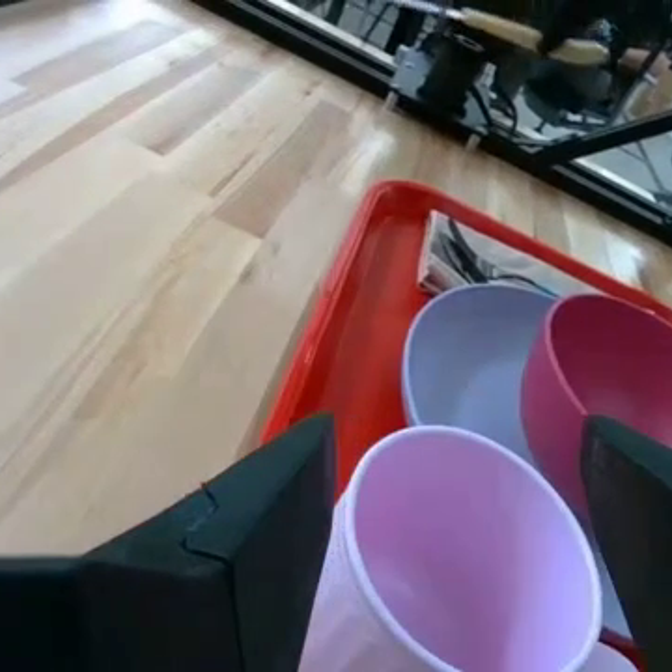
Tool frame: the cup near (x=463, y=542)'s up/down offset from the tool axis? No need to be exact.
97 mm down
Quick check: fingertips to the cup near (x=463, y=542), along the approach axis, how far? No need to be exact.
96 mm
